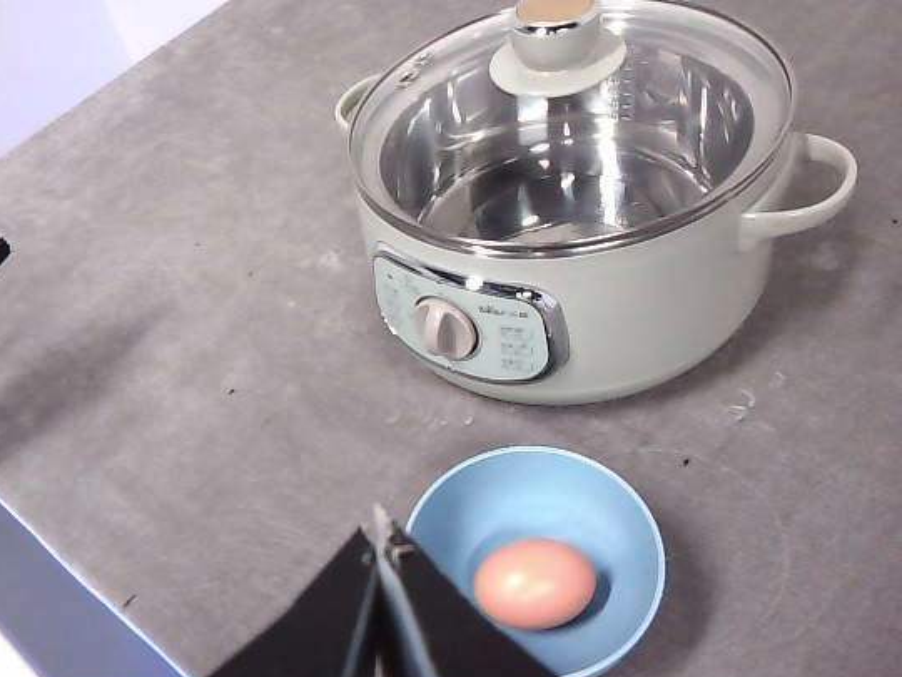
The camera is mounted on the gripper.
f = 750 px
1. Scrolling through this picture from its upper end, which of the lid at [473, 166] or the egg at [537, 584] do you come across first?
the lid
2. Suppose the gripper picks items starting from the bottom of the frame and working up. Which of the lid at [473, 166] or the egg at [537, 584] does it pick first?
the egg
